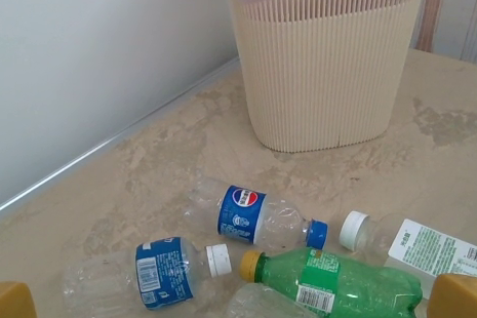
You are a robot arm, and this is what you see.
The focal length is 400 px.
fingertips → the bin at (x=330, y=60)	41.1 centimetres
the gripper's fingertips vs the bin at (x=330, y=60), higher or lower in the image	lower
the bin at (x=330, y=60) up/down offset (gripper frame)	3.8 centimetres down
